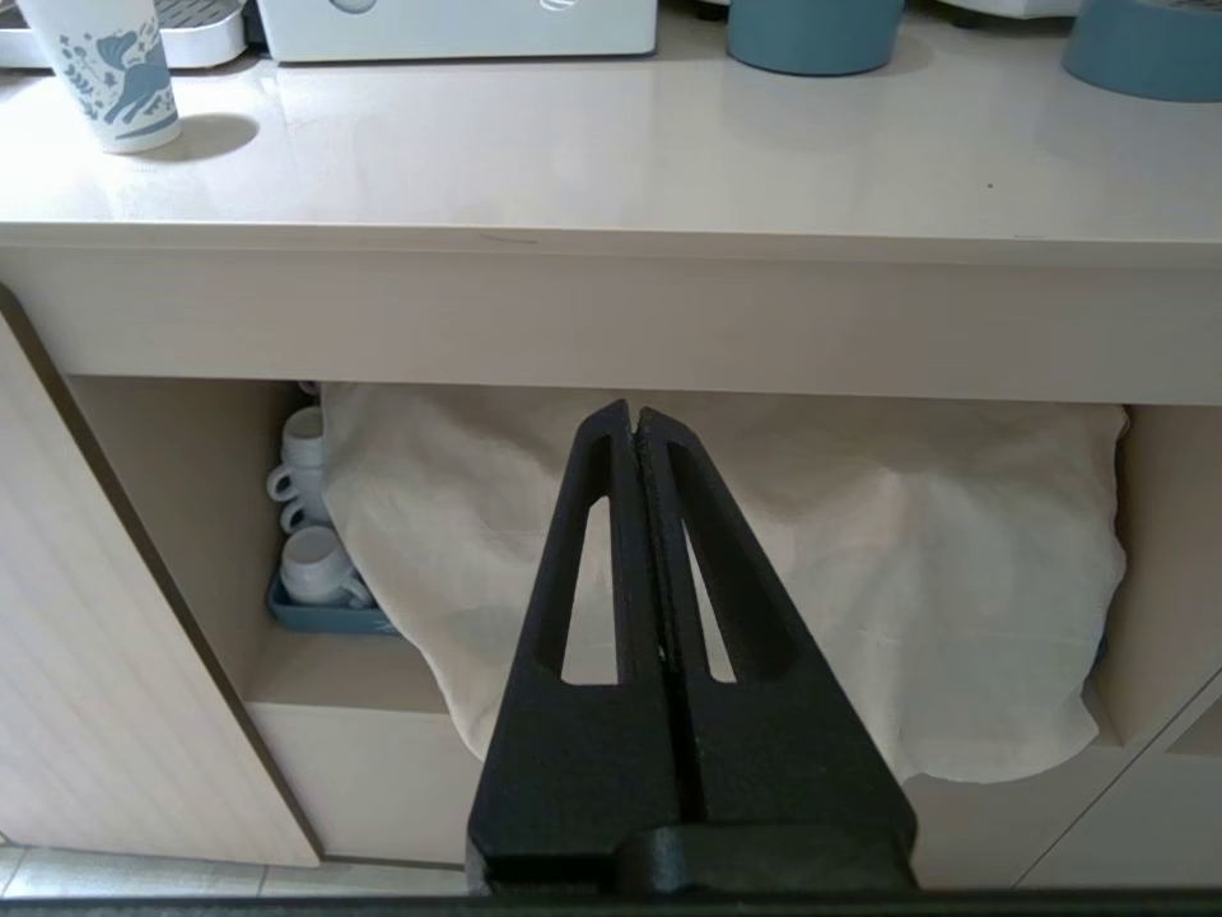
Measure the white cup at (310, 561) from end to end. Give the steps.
True span ~ 8.4 cm
Endpoints: (294, 532), (336, 605)
Span in pixels = sqrt((336 - 294)**2 + (605 - 532)**2) = 84 px
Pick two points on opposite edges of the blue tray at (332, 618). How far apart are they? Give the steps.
True span ~ 11.6 cm
Endpoints: (268, 596), (376, 634)
Span in pixels = sqrt((376 - 268)**2 + (634 - 596)**2) = 114 px
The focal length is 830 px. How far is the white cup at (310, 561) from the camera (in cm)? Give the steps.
Distance = focal length * true span / span in pixels = 830 * 8.4 / 84 = 83.0 cm
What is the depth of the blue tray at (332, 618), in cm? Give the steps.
Distance = focal length * true span / span in pixels = 830 * 11.6 / 114 = 84.5 cm
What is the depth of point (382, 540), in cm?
77.5
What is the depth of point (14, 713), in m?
0.84
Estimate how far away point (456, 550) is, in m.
0.77
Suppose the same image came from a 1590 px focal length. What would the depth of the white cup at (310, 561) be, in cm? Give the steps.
Distance = focal length * true span / span in pixels = 1590 * 8.4 / 84 = 159.0 cm
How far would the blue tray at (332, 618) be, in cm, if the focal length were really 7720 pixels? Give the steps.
Distance = focal length * true span / span in pixels = 7720 * 11.6 / 114 = 785.5 cm
